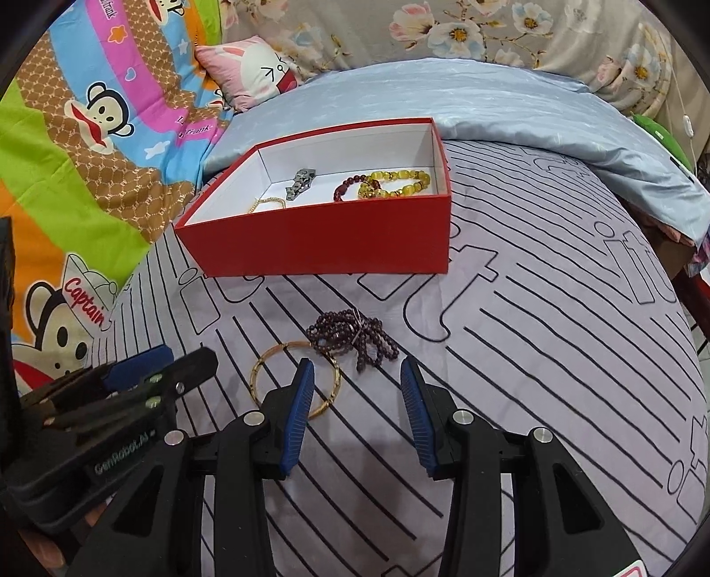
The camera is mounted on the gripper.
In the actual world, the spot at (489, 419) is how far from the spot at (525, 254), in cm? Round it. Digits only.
13

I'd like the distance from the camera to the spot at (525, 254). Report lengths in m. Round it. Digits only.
0.19

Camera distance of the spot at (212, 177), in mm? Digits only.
447

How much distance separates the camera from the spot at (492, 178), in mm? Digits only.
259

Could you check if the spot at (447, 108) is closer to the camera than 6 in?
no

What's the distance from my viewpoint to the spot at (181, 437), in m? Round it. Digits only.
0.06

